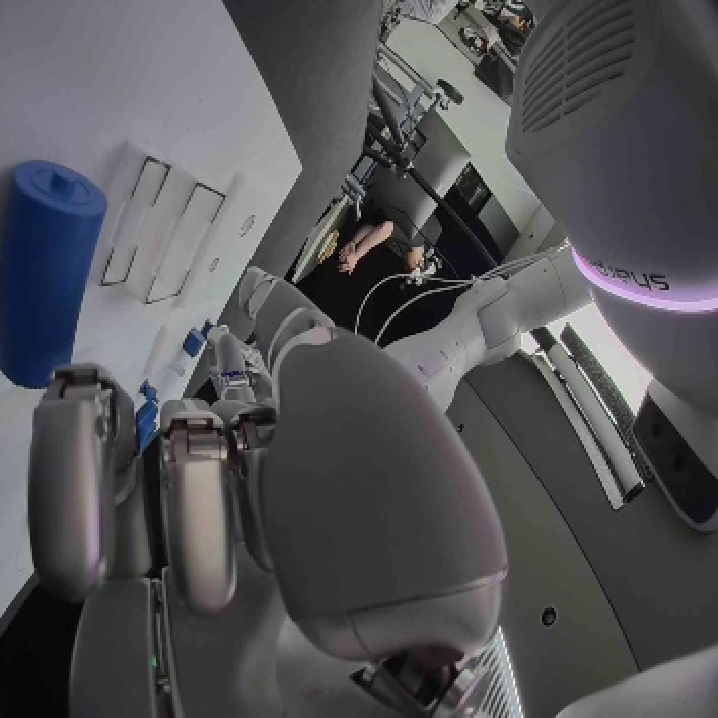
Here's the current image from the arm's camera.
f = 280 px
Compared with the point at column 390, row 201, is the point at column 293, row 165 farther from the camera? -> No.
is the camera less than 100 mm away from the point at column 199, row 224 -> No.
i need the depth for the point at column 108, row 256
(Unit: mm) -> 87 mm.
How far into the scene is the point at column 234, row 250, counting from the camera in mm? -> 263 mm.
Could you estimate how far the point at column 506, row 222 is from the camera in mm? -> 3465 mm.
